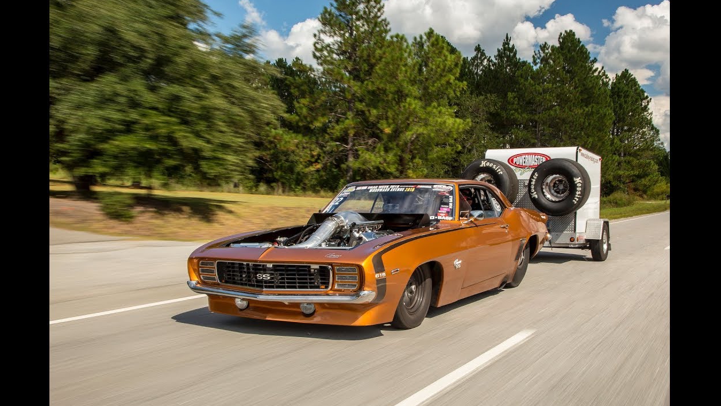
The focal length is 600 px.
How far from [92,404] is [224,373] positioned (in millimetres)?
923

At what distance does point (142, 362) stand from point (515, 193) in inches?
343

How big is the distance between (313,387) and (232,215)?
14551mm

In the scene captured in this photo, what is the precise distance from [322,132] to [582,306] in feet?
92.3

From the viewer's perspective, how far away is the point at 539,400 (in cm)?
387

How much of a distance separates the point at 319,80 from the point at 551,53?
1083 inches

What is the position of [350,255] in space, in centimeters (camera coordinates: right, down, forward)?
(-8, 44, 507)

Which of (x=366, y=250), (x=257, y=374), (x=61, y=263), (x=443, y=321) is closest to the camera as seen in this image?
(x=257, y=374)

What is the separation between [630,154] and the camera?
6244 centimetres

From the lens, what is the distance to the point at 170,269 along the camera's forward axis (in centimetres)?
991

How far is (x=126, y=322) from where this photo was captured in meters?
6.04

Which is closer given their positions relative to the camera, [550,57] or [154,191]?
[154,191]

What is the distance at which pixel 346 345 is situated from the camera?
16.9ft

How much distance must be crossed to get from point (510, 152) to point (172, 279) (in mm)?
7533

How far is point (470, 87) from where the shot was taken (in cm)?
5932

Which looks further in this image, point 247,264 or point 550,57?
point 550,57

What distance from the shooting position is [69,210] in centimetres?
1457

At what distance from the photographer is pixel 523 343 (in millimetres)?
5292

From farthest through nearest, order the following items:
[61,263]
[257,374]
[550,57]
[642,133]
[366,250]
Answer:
[642,133] > [550,57] > [61,263] > [366,250] > [257,374]

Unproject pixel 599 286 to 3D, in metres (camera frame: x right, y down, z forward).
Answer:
(3.47, 1.20, 8.65)

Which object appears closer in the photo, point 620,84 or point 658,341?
point 658,341

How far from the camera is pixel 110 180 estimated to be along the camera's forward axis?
15.5 meters

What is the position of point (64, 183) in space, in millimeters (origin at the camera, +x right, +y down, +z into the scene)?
(-9947, -646, 19985)
